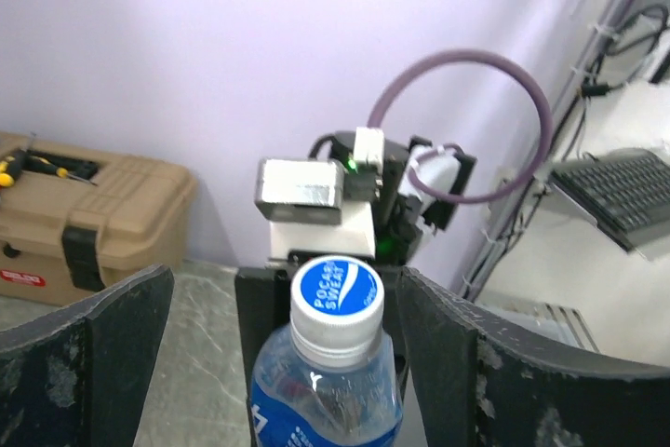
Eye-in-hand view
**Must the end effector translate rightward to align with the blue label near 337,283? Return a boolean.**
true

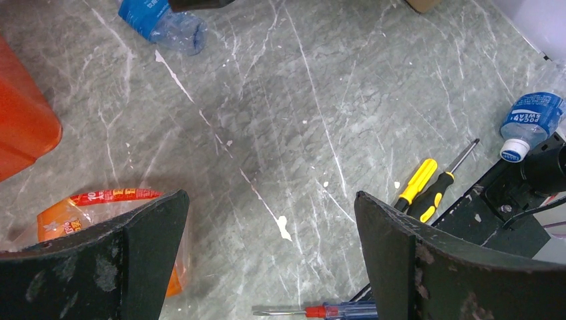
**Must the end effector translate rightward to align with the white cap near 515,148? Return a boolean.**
true

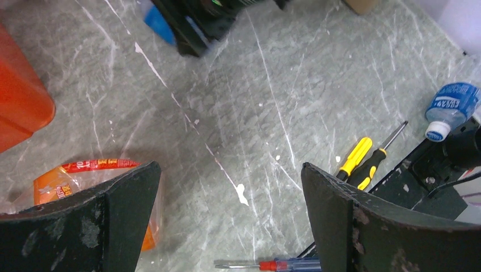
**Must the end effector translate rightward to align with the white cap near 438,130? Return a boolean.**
true

